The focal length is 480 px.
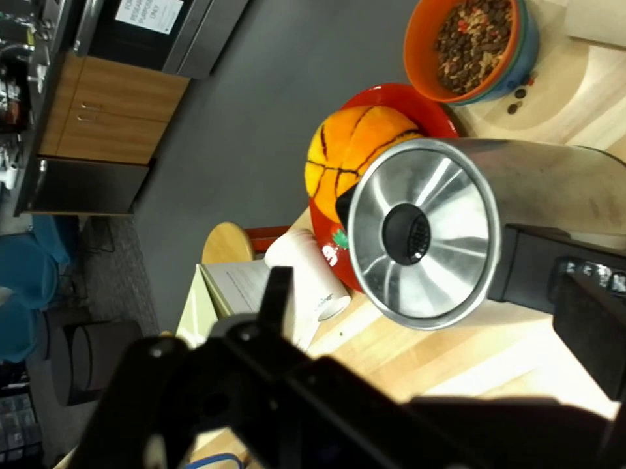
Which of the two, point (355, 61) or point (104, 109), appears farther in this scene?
point (104, 109)

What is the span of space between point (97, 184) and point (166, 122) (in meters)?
0.833

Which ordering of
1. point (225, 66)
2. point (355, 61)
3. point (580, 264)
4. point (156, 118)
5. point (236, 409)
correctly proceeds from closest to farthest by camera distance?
point (236, 409) → point (580, 264) → point (355, 61) → point (225, 66) → point (156, 118)

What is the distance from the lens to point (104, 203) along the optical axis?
13.886ft

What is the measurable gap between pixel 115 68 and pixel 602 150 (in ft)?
10.879

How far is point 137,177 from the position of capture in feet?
13.453

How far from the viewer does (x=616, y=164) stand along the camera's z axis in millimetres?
374

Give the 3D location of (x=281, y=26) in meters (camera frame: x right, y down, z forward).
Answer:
(-0.176, -1.173, 2.707)

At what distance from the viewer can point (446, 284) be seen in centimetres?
26.8

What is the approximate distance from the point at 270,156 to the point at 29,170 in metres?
2.075

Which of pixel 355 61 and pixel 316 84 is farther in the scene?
pixel 316 84

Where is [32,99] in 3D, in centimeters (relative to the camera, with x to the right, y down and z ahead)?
(-188.7, -91.5, 334.7)

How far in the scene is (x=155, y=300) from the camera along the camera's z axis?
4.001 m

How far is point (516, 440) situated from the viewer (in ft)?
0.278

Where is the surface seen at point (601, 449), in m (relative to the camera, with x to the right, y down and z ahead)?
(0.046, 0.034, 0.073)

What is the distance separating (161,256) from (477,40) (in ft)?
12.260

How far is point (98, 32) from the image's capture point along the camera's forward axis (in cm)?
291.9

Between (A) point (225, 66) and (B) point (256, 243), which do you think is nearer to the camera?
(B) point (256, 243)

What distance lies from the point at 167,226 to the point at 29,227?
2.028 meters

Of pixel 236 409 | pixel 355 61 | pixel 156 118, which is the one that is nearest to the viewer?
pixel 236 409

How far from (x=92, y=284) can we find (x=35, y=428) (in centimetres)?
314.7

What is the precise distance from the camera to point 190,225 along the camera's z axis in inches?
137.68

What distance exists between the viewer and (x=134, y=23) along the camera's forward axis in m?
2.942
